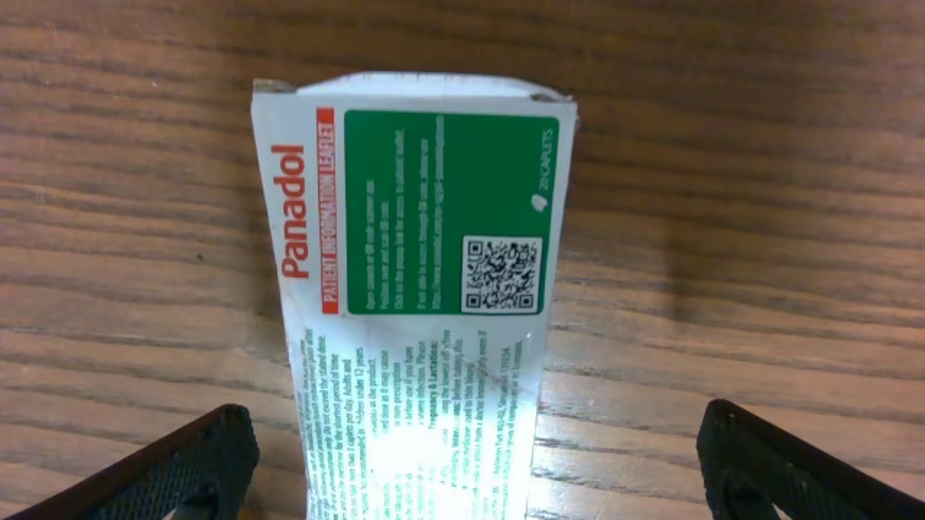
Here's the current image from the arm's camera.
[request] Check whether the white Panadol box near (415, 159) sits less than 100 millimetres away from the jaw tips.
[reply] yep
